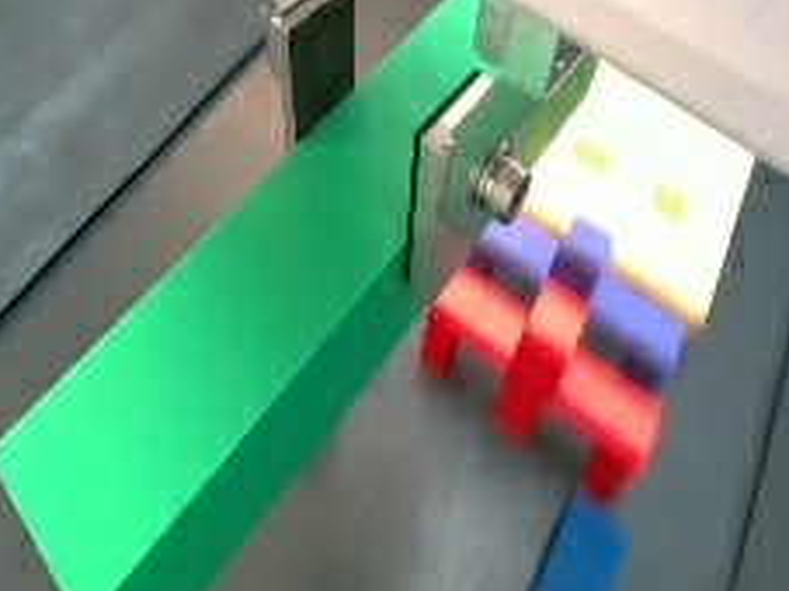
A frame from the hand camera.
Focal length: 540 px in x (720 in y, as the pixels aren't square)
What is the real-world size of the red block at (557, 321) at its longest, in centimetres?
10.1
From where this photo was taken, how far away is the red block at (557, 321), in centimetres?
33.4
